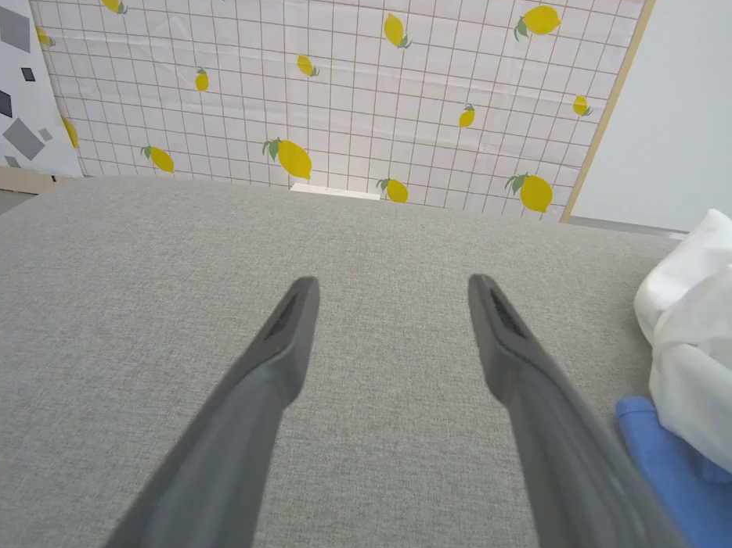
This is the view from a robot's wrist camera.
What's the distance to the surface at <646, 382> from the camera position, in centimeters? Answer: Roughly 22.9 cm.
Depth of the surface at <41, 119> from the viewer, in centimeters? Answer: Estimated at 90.0 cm.
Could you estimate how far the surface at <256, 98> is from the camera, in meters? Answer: Roughly 0.834 m.
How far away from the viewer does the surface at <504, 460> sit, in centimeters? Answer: About 18.6 cm.
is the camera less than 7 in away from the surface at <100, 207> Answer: nope
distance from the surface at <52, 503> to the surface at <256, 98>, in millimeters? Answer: Close to 837 mm.
